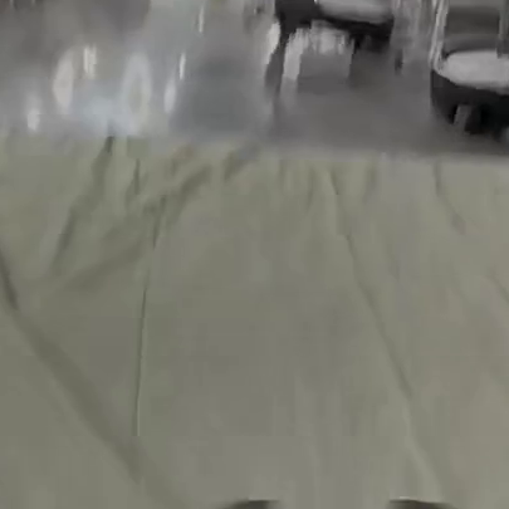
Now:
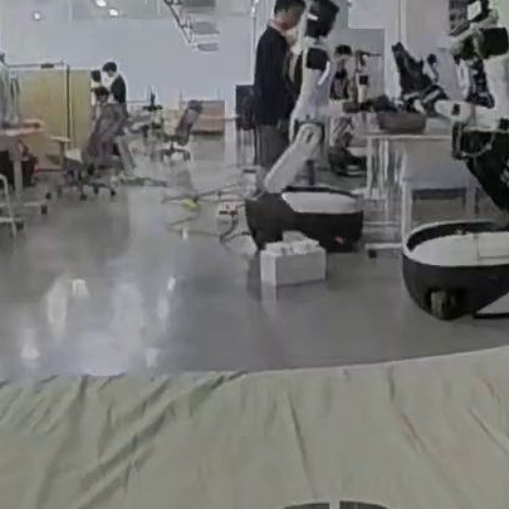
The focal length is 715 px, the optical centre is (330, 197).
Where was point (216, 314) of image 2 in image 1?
[231, 99]
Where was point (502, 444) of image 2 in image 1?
out of view
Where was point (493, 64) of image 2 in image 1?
out of view
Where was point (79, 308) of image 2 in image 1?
[87, 81]
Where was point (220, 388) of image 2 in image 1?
[257, 156]
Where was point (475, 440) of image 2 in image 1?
out of view
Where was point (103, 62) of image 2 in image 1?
out of view
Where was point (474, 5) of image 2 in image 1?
out of view
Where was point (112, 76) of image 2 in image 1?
out of view
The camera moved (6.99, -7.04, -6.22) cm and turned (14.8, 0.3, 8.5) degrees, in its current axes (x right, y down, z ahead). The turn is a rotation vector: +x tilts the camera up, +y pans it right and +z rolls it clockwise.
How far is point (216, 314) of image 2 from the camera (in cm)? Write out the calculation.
Same point in image 1: (231, 99)
Lens distortion: small
With the camera's turn undone = (231, 99) rotated by (-14.8, -0.3, -8.5) degrees = (227, 300)
Shift in y = 300 - 314 = -14 px
Pixels from centre = 300 - 197 = 103 px
Depth = (focal length * move down - pixels from centre * move ahead) / shift = (715 * (-7.04) - 103 * (-6.22)) / (-14) = (-5033.6 - (-640.66)) / (-14) = -4392.94 / (-14) = 313.8 cm
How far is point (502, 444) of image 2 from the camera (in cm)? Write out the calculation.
Same point in image 1: out of view, so can't triangulate
Estimated depth ≈ 88.5 cm
